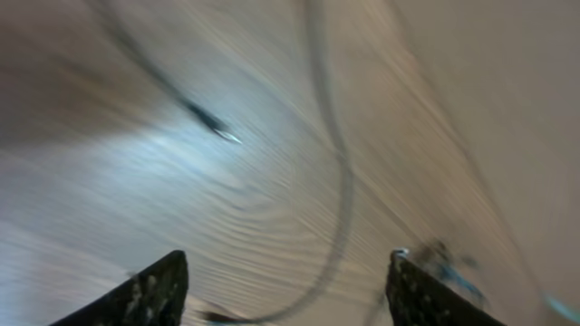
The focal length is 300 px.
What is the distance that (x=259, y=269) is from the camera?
12.91 inches

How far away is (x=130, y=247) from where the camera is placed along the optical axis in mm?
253

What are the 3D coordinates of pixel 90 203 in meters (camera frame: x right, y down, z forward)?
(-0.158, 0.031, 0.230)

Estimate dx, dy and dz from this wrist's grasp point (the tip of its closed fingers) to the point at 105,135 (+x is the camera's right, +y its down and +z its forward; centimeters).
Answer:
(-14.1, -5.5, 12.9)

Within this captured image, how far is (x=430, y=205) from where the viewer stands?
46.7 cm

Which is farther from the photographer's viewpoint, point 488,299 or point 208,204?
point 488,299

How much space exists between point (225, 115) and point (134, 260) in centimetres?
15.1

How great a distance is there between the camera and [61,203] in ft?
0.72

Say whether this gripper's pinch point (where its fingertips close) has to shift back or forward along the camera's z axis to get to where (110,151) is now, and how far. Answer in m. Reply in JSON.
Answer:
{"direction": "forward", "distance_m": 0.132}

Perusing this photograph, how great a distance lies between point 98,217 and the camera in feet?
0.77

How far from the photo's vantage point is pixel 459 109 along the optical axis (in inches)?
15.91

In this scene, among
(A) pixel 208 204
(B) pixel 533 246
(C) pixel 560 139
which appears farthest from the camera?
(B) pixel 533 246

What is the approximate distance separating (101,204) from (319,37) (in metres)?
0.25

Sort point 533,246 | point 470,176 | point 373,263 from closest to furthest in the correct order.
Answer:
point 373,263 < point 470,176 < point 533,246

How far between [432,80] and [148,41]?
1.112 ft

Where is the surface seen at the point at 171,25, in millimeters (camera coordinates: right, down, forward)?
(-93, -108, 228)

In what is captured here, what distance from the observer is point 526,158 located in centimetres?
40.2

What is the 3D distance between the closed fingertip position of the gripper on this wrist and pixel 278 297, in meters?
0.29

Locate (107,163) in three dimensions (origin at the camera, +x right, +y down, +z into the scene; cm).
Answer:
(-14.4, 0.0, 22.9)

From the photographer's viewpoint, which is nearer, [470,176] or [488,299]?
[470,176]

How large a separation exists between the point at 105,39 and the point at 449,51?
1.101ft

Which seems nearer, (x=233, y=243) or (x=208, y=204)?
(x=208, y=204)

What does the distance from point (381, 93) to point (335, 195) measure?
0.14 m

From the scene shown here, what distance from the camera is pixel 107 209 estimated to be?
23.7cm

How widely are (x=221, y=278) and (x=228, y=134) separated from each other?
151 mm

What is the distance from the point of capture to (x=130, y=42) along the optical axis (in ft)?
0.71

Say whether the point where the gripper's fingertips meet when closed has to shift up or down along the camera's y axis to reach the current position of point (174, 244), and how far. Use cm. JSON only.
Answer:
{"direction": "down", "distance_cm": 4.1}
